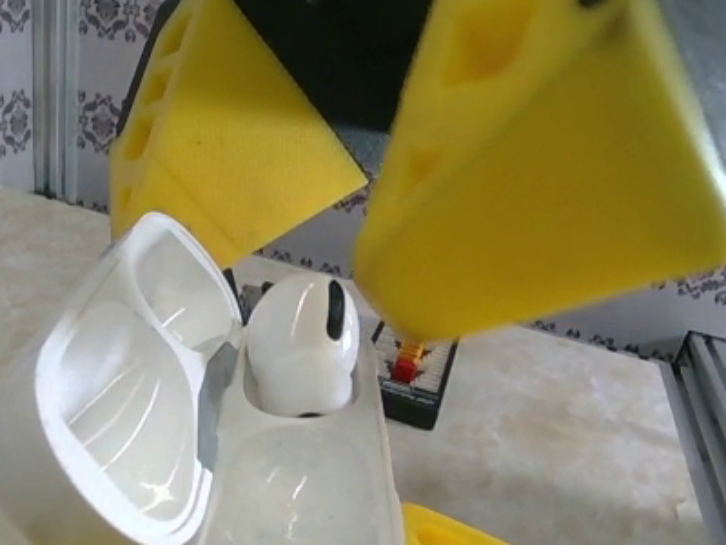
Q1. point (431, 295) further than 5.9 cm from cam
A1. Yep

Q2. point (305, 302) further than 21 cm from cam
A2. Nope

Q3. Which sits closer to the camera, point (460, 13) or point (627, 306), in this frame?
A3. Point (460, 13)

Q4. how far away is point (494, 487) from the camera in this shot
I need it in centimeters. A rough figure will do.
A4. About 47 cm

